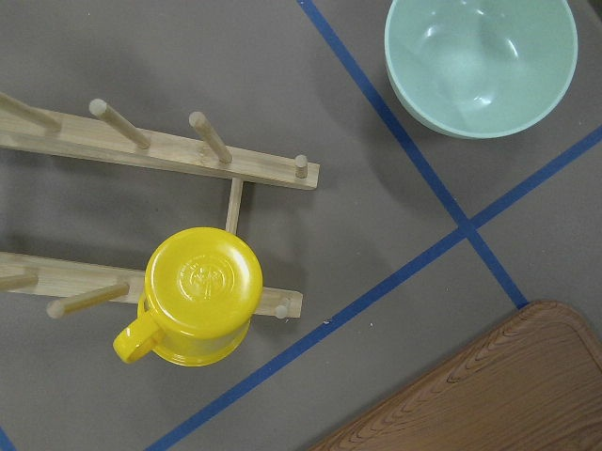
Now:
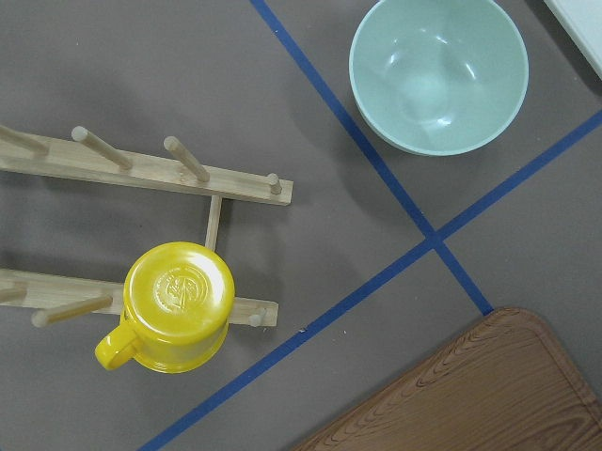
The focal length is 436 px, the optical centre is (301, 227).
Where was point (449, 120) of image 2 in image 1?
[487, 101]
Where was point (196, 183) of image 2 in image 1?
[217, 165]
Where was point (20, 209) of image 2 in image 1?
[29, 191]
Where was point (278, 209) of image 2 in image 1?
[303, 194]
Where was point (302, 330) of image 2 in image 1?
[326, 321]
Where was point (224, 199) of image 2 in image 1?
[245, 182]
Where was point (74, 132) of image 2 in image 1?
[92, 106]
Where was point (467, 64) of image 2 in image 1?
[508, 40]
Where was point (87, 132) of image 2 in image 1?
[106, 106]
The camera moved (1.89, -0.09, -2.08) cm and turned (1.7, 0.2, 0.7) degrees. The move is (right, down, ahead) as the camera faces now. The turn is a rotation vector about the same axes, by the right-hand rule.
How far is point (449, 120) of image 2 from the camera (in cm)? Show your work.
In image 1: (487, 101)
Lens distortion: small
Without the rotation = (487, 101) rotated by (-1.7, -0.2, -0.7) degrees = (482, 113)
Disparity in x = 482 - 449 = 33 px
Pixels from centre = 482 - 301 = 181 px
Depth = (focal length × move right - pixels from centre × move ahead) / disparity = (436 × 1.89 - 181 × (-2.08)) / 33 = (824.04 - (-376.48)) / 33 = 1200.52 / 33 = 36.4 cm
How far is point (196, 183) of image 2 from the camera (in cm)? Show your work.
In image 1: (217, 165)
Lens distortion: small
Without the rotation = (217, 165) rotated by (-1.7, -0.2, -0.7) degrees = (215, 179)
Disparity in x = 215 - 196 = 19 px
Pixels from centre = 215 - 301 = -86 px
Depth = (focal length × move right - pixels from centre × move ahead) / disparity = (436 × 1.89 - (-86) × (-2.08)) / 19 = (824.04 - 178.88) / 19 = 645.16 / 19 = 34.0 cm
